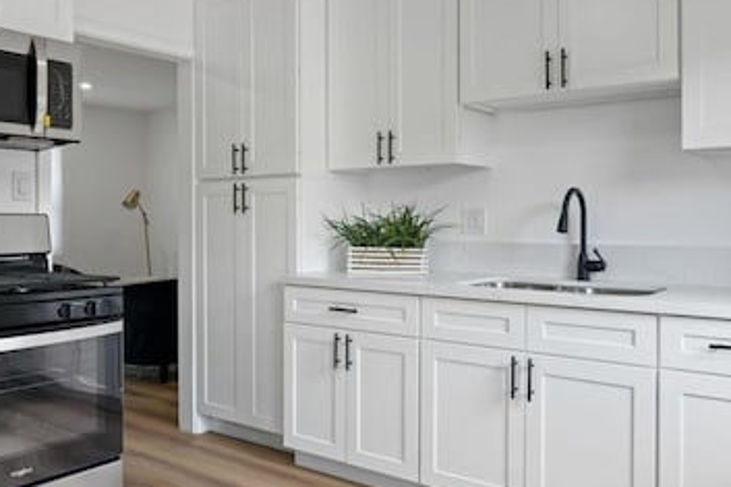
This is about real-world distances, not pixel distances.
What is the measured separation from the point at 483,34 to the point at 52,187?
2026 mm

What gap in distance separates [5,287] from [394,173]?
6.04 ft

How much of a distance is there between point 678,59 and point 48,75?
2351 mm

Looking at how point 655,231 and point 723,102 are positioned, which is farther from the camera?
point 655,231

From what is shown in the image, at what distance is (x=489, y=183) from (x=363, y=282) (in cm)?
80

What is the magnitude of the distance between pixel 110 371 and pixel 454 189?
1712mm

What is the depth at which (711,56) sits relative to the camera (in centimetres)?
228

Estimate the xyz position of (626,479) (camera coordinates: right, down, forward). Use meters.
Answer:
(0.85, 0.77, 2.23)

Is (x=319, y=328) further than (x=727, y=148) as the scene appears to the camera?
Yes

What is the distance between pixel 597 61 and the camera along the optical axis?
2537 millimetres

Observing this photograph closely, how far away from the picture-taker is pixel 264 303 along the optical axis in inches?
135

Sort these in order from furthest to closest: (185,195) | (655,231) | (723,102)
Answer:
(185,195) → (655,231) → (723,102)

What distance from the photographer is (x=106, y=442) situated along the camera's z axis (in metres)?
2.65

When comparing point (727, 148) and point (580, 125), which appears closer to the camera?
point (727, 148)

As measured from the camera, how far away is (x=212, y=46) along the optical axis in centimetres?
366

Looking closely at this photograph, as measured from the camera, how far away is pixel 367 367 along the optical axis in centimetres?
292

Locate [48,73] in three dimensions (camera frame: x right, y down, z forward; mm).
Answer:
(-1220, -660, 2731)

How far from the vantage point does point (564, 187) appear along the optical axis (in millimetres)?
2974

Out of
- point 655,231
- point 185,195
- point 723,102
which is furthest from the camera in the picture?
point 185,195

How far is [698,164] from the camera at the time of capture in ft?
8.56

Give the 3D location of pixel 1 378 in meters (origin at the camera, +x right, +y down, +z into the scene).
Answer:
(-1.20, 0.44, 2.36)

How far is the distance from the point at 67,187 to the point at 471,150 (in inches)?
185

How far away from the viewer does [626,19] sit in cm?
246
